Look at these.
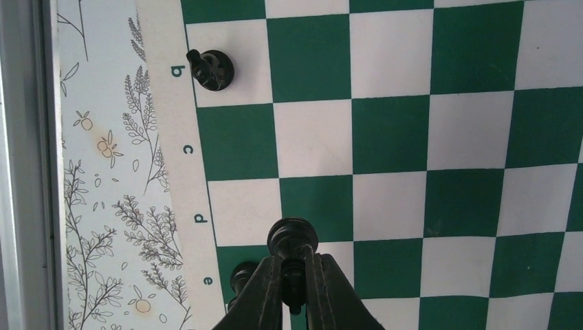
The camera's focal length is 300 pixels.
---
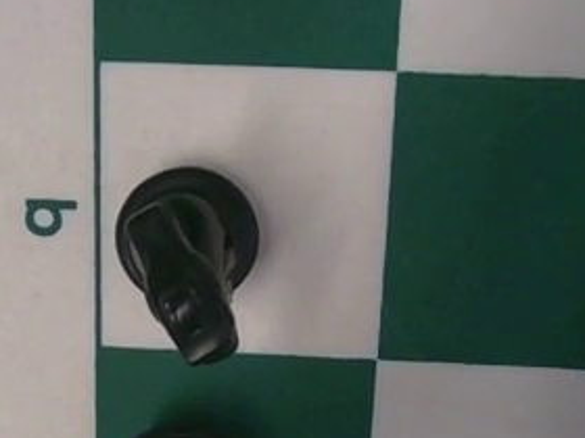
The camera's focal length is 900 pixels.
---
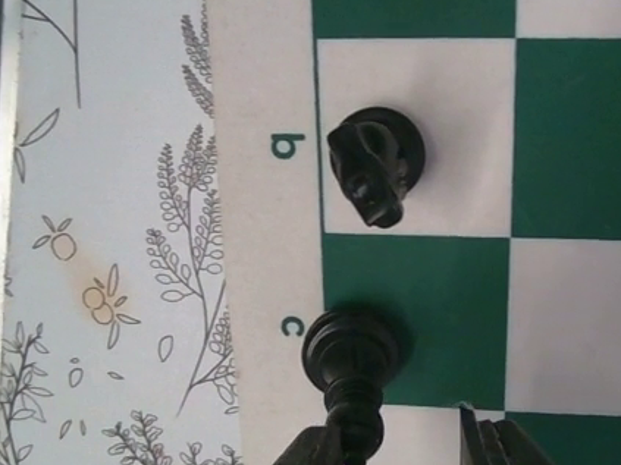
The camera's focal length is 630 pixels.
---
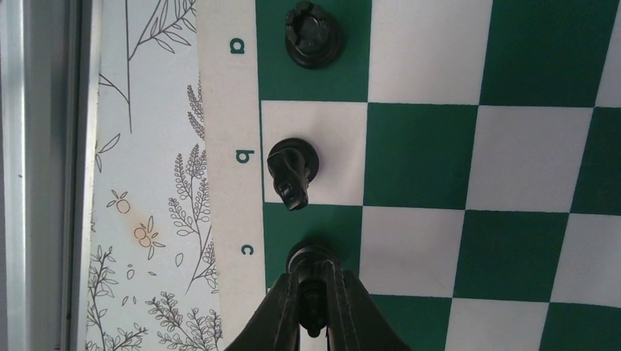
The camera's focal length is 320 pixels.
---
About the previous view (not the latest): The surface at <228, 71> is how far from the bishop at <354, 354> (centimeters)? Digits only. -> 6.1
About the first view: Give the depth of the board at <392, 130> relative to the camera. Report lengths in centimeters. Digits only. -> 14.3
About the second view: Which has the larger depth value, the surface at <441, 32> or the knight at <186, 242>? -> surface at <441, 32>
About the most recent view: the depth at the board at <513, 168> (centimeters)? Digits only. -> 10.9
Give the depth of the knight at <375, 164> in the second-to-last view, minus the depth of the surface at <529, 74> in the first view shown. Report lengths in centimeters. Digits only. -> -3.9
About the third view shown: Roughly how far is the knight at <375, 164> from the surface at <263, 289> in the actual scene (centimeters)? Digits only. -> 4.9
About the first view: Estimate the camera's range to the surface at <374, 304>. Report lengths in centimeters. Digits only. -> 16.8
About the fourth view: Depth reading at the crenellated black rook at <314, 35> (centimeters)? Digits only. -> 8.1
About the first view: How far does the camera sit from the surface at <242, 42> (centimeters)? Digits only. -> 13.5
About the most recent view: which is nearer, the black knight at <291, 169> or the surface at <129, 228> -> black knight at <291, 169>
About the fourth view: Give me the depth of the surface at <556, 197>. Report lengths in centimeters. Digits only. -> 11.1
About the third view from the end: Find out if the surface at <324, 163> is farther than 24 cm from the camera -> Nope.
